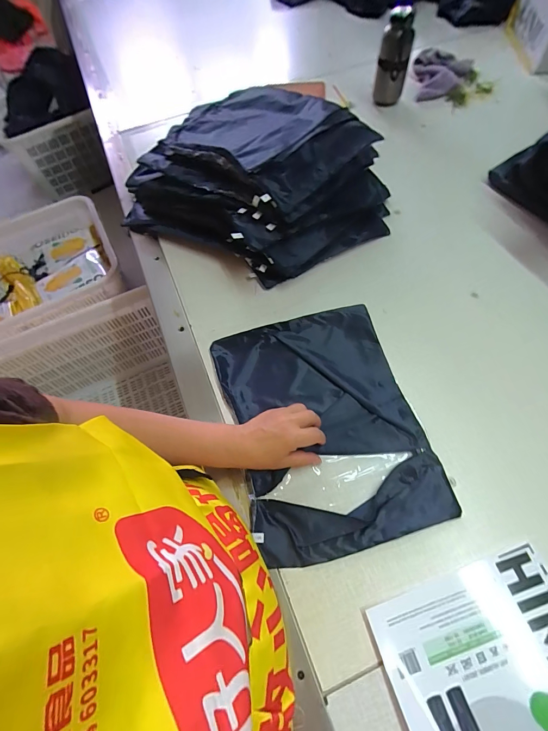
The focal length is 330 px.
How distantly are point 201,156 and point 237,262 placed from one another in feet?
0.616

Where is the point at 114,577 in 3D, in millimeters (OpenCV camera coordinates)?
(-83, 111, 170)

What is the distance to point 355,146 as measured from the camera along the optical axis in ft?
1.846

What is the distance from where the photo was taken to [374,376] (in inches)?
19.45

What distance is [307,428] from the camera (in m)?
0.420

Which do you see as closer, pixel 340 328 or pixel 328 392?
pixel 328 392

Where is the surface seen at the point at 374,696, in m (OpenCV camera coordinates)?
(0.105, 0.345, 0.340)

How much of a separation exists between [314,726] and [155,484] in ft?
1.421

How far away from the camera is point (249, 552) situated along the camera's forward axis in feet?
1.107

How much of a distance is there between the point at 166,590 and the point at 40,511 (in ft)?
0.272

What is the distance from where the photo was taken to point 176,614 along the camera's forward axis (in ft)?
0.613

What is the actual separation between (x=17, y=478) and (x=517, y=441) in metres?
0.567

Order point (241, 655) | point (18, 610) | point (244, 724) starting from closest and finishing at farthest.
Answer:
1. point (18, 610)
2. point (244, 724)
3. point (241, 655)

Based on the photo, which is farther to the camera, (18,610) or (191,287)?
(191,287)

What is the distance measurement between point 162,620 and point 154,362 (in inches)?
51.65

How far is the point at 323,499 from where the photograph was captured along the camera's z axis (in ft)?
1.402

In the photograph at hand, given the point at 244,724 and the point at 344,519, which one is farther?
the point at 344,519

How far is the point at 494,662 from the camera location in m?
0.342

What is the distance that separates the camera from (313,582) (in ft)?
1.275

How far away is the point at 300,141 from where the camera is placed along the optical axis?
519 mm

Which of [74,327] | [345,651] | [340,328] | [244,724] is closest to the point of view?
[244,724]

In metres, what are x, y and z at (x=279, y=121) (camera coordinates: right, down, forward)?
(0.011, -0.457, 0.609)

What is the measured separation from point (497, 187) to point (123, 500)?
2.833 feet
